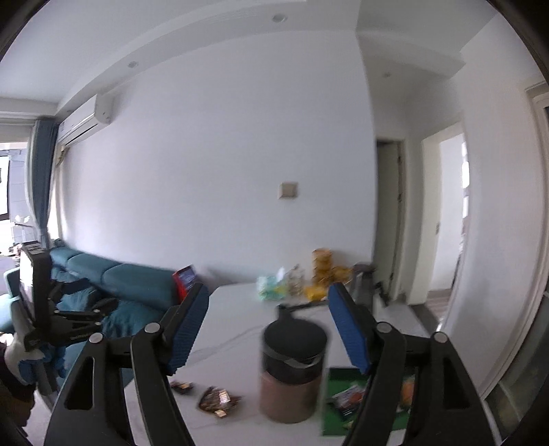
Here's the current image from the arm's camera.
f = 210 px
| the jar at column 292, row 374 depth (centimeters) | 29.7 |
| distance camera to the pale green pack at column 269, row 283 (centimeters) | 94.5 |
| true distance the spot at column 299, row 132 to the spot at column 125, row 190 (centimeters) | 130.8 |
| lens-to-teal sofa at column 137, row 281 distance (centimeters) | 112.2 |
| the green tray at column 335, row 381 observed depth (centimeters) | 44.4 |
